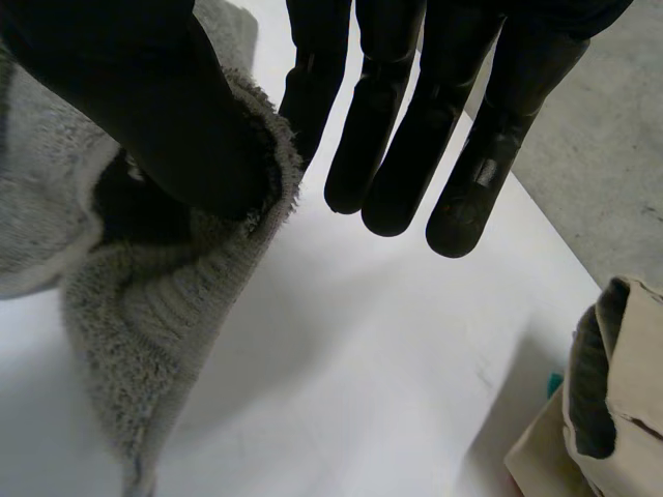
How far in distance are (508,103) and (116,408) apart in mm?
172

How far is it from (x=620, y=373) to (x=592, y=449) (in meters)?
0.043

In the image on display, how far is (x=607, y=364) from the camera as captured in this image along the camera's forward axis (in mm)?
258

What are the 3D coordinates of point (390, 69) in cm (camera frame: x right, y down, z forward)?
(2.0, -5.5, 12.8)

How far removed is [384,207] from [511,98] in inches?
1.75

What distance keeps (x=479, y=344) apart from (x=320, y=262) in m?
0.154

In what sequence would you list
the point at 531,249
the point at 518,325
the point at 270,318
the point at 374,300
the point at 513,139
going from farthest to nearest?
the point at 531,249 → the point at 518,325 → the point at 374,300 → the point at 270,318 → the point at 513,139

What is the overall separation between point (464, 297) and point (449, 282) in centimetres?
2.0

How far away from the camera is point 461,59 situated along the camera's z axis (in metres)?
0.111

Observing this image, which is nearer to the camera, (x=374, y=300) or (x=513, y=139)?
(x=513, y=139)

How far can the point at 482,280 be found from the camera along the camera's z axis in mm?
382

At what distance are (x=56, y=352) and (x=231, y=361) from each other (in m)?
0.073

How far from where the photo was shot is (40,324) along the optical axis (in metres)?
0.159

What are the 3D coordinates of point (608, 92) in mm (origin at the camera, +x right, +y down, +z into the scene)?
(365, -198, 525)

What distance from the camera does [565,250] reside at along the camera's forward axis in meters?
0.581

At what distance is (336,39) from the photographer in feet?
0.417

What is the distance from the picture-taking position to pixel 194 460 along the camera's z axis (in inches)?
6.53

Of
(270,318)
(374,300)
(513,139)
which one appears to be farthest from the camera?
(374,300)

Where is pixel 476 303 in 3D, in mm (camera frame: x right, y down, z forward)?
(129, 51, 355)

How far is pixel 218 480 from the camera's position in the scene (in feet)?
0.548

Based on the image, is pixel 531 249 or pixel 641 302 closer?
pixel 641 302

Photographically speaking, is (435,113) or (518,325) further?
(518,325)

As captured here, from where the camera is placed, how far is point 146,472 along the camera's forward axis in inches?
6.05
